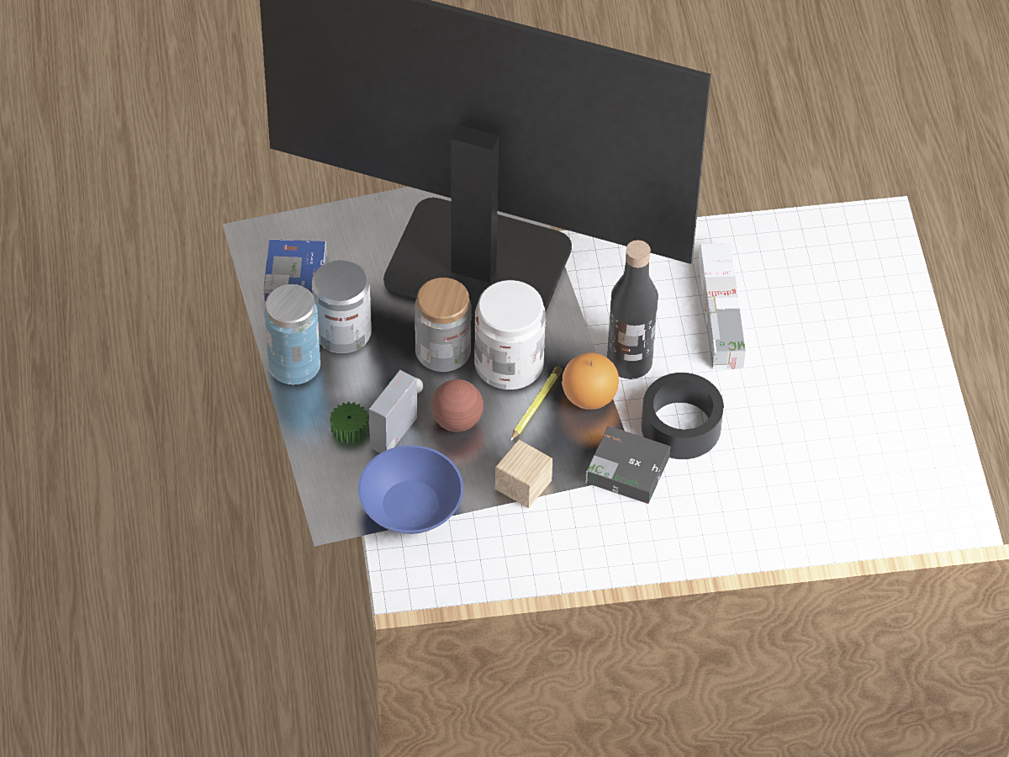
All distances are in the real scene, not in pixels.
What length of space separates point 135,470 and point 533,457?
1268mm

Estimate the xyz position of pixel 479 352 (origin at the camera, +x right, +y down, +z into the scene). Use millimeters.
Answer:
(-32, -34, 4091)

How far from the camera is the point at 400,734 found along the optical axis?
3.87 metres

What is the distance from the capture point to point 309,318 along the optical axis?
13.225ft

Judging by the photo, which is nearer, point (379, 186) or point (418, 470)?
point (418, 470)

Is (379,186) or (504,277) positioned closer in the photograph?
(504,277)

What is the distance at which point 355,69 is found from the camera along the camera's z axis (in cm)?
400.7

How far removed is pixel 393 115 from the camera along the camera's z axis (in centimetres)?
405.4

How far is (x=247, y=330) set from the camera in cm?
527.3

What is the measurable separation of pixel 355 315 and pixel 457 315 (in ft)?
0.46

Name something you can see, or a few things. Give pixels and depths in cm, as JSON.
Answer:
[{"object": "box", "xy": [627, 464], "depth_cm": 402.6}]

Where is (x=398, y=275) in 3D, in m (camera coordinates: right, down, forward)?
(-0.139, -0.136, 4.222)

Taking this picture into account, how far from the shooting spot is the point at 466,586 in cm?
394.8

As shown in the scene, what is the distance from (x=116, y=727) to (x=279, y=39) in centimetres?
129.0

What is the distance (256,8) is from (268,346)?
173.1 cm

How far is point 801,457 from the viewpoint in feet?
13.36

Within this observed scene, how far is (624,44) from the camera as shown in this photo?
565.7 centimetres

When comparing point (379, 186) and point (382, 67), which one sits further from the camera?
point (379, 186)
